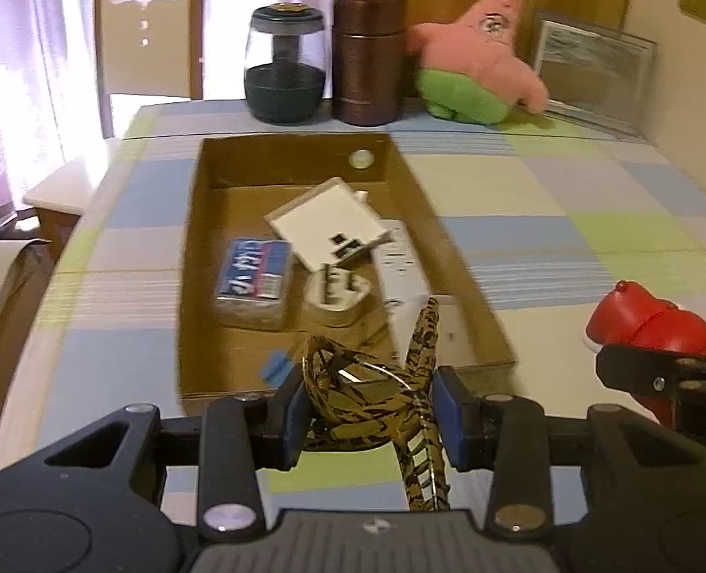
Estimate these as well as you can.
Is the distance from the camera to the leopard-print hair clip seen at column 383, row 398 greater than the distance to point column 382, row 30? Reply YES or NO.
NO
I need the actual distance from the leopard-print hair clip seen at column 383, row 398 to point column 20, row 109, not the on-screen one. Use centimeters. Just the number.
185.7
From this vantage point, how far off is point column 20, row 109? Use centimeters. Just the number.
140.3
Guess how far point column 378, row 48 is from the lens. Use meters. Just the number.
0.633
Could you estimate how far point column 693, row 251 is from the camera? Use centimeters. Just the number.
50.1
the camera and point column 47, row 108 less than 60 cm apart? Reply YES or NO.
NO
